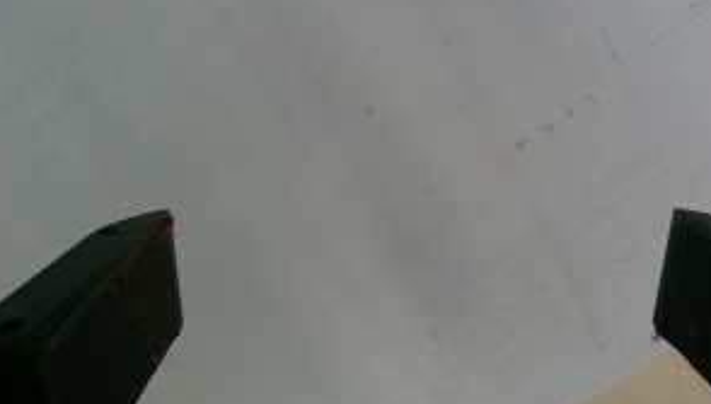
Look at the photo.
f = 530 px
How far away does the white sheet at column 402, row 153 sit from the point where this was shot? (in millimeters) Leave out the unit.
247

Taking 100 millimeters as the threshold, is the spot at column 668, row 390 beyond it from the camera? Yes or no?
yes

which one is more distant the spot at column 448, row 81 or the spot at column 509, row 342
spot at column 509, row 342

How far into the scene is the spot at column 429, row 47, counting from the camera? (in millimeters) Leave out the unit.
234

Depth reading at the spot at column 126, row 197? (in millimeters) Leave out the unit.
249

